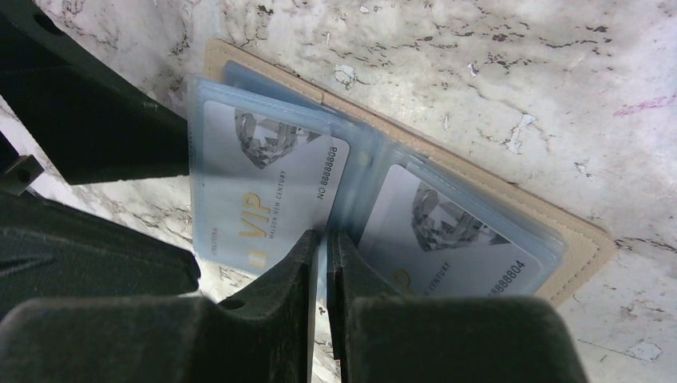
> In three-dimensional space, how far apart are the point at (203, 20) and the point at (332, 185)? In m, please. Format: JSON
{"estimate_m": 0.087}
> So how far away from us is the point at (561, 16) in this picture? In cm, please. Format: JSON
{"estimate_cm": 8.3}
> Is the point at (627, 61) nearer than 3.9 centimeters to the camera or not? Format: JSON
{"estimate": false}
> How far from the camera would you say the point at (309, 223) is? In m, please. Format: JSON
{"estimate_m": 0.144}
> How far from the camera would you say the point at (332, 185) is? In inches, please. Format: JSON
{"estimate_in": 5.2}
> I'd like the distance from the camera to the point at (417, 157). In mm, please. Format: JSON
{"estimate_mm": 112}
